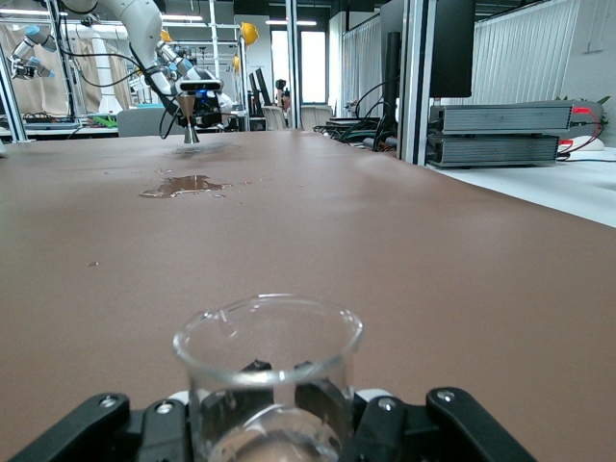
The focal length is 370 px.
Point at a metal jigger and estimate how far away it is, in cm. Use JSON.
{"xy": [187, 100], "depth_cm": 89.3}
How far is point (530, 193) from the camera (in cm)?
53.4
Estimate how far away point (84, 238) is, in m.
0.361
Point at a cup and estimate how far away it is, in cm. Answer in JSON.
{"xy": [266, 358], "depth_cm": 13.2}
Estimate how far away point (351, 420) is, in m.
0.112
